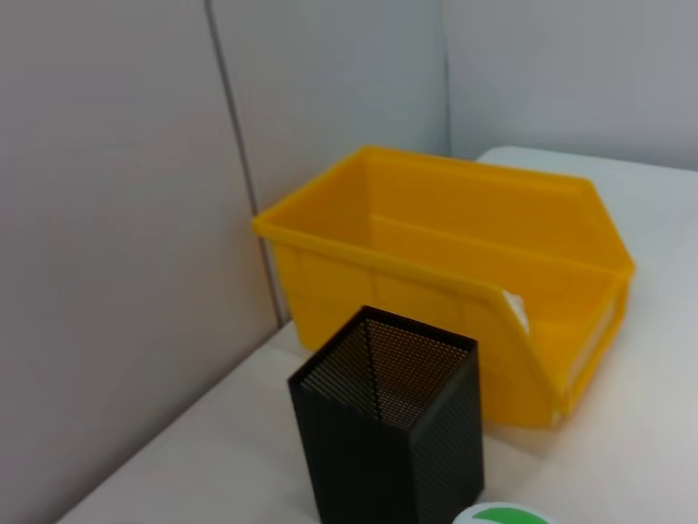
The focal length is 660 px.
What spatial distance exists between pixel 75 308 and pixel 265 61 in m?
0.21

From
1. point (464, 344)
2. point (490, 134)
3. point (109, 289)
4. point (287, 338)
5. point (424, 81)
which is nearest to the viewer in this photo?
point (464, 344)

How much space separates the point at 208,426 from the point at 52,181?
20.2 centimetres

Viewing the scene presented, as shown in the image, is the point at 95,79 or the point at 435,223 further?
the point at 435,223

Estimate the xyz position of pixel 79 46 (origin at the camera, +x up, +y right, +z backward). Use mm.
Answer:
(113, -135, -346)

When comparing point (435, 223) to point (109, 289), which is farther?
point (435, 223)

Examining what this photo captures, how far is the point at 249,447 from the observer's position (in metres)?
0.44

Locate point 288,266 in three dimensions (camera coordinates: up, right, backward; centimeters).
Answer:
(-0.1, -3.7, -46.3)

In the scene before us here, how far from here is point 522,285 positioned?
50.0cm

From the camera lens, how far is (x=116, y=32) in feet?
1.19

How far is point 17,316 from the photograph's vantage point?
0.36m

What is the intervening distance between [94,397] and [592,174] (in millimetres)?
536

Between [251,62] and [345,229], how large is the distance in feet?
0.48

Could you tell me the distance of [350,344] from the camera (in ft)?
1.21

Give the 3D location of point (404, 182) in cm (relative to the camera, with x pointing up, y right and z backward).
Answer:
(6.5, 4.9, -52.3)

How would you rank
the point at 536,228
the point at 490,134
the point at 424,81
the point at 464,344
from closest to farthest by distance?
the point at 464,344 → the point at 536,228 → the point at 424,81 → the point at 490,134

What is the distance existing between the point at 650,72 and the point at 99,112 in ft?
1.86

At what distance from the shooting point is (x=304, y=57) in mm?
507

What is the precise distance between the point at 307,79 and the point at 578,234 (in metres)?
0.23

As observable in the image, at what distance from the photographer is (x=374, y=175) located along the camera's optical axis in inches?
21.14

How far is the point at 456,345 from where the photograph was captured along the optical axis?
0.34 metres

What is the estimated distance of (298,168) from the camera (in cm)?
53.0

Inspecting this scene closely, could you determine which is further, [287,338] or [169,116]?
[287,338]
